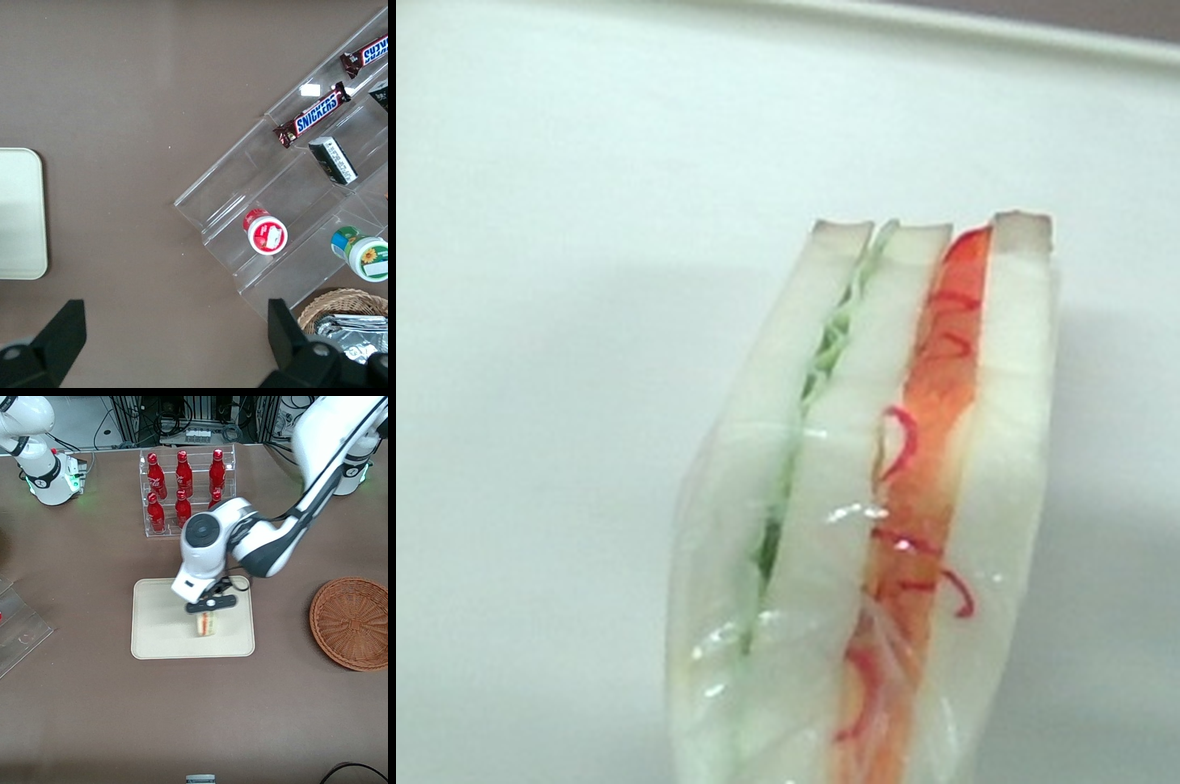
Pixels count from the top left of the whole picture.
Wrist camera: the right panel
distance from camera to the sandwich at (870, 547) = 134 mm
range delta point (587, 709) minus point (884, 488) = 162 mm
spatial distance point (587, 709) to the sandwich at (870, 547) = 190 mm
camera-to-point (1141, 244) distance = 274 mm
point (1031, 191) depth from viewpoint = 276 mm
